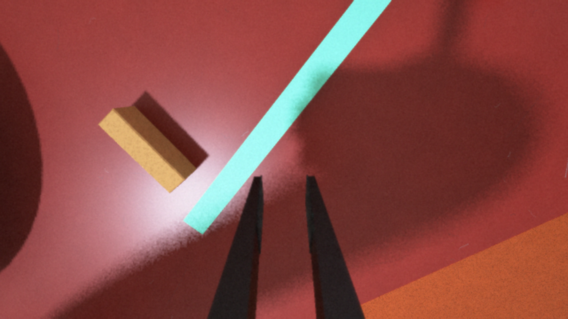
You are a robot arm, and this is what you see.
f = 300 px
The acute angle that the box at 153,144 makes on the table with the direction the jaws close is 48°.
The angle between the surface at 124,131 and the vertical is 90°.
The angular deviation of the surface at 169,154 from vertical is 0°.
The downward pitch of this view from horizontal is 77°.
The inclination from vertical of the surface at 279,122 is 90°.
